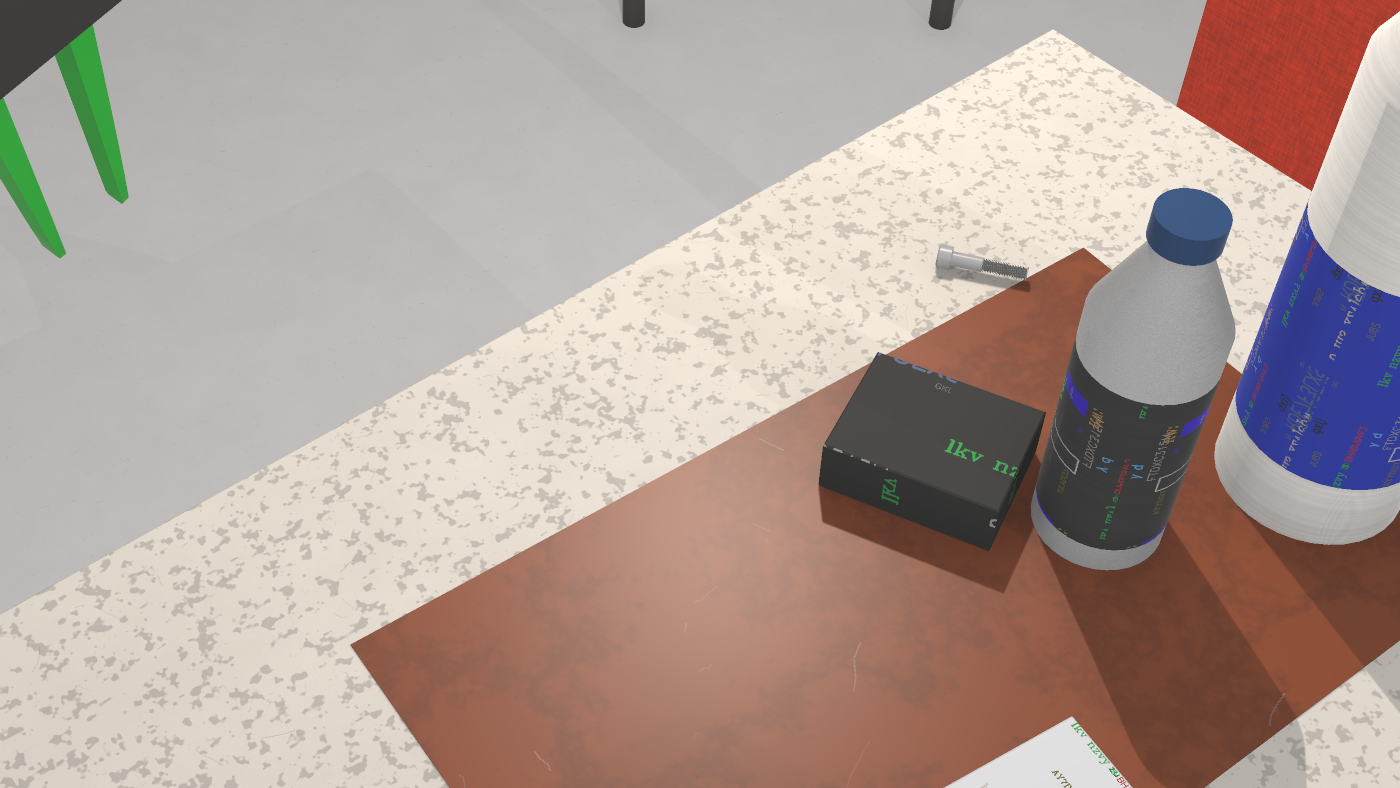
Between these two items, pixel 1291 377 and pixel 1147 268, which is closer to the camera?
pixel 1147 268

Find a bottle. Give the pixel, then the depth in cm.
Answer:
[1138,389], 68.1 cm

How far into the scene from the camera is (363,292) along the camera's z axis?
1.78 meters

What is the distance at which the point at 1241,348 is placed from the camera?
0.86 metres

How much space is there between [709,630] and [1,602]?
989mm

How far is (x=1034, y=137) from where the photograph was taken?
973mm

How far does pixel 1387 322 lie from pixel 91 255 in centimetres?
145.7

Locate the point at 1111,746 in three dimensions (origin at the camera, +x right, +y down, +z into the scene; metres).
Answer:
(0.171, 0.146, 0.707)

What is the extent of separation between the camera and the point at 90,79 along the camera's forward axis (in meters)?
0.57

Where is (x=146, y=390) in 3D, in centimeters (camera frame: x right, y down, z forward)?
(-54.5, -0.3, 167.8)

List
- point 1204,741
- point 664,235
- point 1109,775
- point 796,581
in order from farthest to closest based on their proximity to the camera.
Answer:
point 664,235 → point 796,581 → point 1204,741 → point 1109,775

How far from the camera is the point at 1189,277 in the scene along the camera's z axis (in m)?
0.66

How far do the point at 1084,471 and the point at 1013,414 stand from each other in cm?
6.8

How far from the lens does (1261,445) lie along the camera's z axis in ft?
2.50

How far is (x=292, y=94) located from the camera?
1.99m

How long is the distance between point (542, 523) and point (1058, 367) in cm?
27.1

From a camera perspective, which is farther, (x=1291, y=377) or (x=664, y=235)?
(x=664, y=235)

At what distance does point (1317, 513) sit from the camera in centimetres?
76.6
